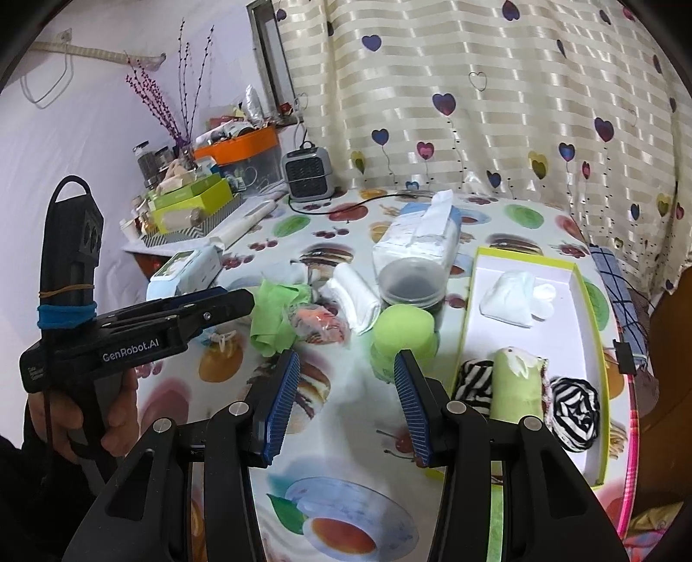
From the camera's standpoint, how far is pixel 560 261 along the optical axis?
0.266 metres

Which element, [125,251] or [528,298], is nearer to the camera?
[528,298]

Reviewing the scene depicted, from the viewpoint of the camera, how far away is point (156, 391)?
0.876ft

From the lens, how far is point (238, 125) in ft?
2.275

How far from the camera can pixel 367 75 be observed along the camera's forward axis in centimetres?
51.7

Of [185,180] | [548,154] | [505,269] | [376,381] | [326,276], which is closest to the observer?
[376,381]

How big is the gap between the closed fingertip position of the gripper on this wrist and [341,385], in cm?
12.9

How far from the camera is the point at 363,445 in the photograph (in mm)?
195

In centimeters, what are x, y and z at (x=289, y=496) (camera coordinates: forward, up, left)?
(16.5, -16.8, 4.4)

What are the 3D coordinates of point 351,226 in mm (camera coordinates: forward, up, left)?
(493, 119, -13)

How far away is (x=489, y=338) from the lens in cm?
24.6

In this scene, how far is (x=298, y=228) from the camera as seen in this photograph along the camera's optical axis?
0.536 meters

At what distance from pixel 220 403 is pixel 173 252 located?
0.565 m

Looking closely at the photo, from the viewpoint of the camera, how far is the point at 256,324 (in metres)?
0.276

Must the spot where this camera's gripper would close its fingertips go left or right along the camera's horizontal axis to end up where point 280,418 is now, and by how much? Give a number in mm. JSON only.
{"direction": "left", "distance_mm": 22}

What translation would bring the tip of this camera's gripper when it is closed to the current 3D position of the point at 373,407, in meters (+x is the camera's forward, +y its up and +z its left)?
(0.092, -0.069, -0.025)

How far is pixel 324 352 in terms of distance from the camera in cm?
28.1

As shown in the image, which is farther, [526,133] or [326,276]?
[526,133]

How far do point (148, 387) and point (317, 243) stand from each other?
363 millimetres

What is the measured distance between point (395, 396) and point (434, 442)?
0.171 meters

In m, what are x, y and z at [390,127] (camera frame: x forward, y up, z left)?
(0.595, 0.425, -0.120)

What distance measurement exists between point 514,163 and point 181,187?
940 millimetres

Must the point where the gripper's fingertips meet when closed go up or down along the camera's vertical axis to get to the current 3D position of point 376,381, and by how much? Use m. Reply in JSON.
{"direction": "down", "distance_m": 0.050}

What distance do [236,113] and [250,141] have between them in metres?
0.177

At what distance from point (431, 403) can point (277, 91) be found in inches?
40.21

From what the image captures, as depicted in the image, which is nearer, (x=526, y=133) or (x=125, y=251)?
(x=526, y=133)

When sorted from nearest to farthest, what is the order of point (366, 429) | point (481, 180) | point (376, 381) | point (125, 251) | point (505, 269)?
point (366, 429)
point (376, 381)
point (505, 269)
point (481, 180)
point (125, 251)
